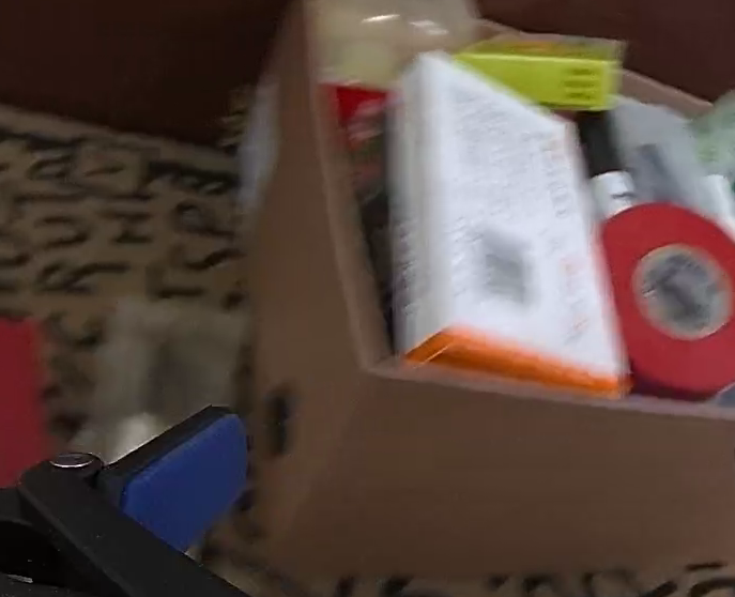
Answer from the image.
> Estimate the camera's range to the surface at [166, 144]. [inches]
Approximately 17.4 in.
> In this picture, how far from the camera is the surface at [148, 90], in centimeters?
Roughly 43.3 cm.
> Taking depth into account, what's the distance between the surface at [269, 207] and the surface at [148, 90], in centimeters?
I get 13.8 cm.
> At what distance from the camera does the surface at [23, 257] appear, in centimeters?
Roughly 33.4 cm from the viewpoint.
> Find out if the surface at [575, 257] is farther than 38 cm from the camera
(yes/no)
No
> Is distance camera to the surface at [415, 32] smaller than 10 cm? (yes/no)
No
